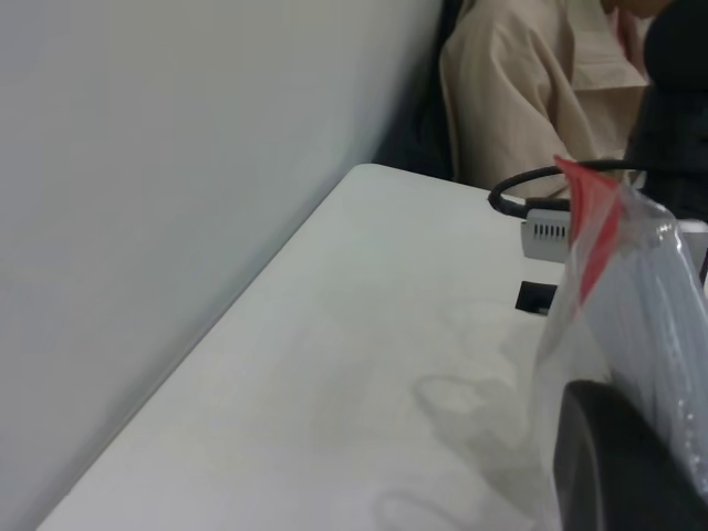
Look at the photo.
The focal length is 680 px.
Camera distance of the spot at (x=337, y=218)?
Depth: 0.628 m.
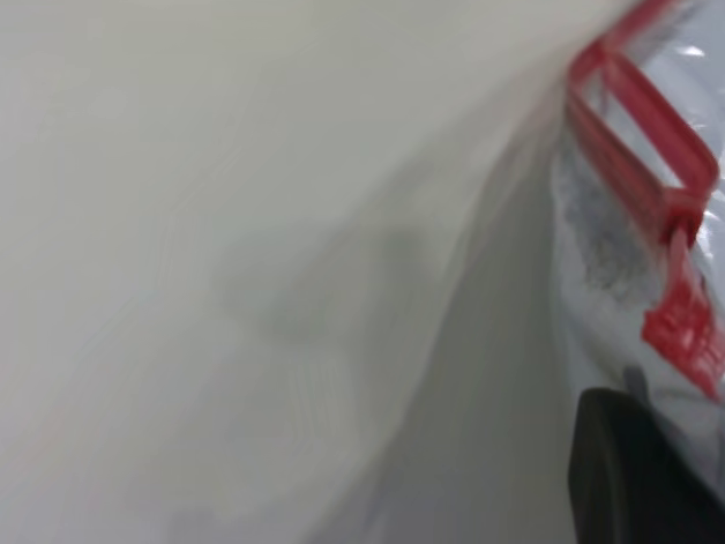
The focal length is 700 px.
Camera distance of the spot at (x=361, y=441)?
Depth: 0.157 m.
